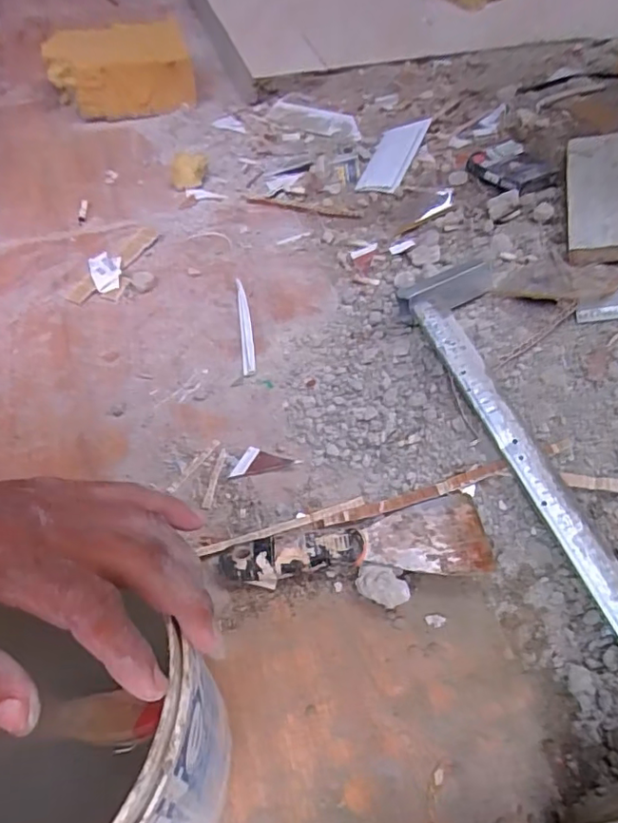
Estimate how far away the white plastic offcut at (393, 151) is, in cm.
75.6
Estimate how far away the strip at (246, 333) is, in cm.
61.2
